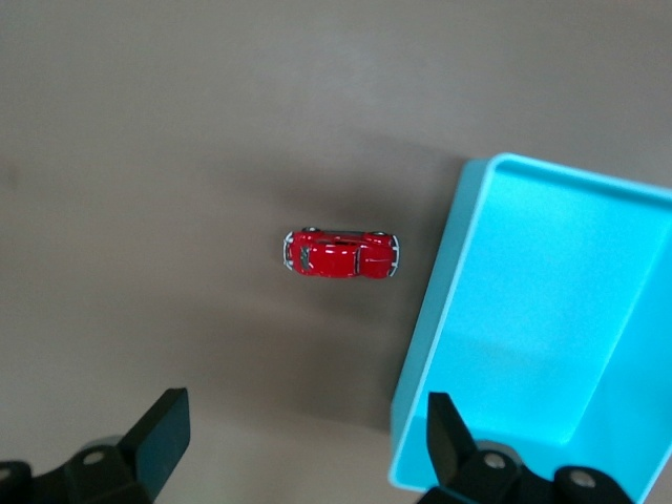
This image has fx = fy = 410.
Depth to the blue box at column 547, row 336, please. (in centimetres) Around 44.0 cm.
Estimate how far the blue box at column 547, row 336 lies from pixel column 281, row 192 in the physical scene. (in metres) Around 0.324 m.
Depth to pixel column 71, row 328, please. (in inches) Around 18.1 in.
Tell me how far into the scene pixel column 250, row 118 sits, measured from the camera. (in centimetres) Around 38.8 cm.
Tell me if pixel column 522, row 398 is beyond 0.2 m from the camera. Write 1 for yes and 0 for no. 1
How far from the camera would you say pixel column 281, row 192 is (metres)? Around 0.408 m.
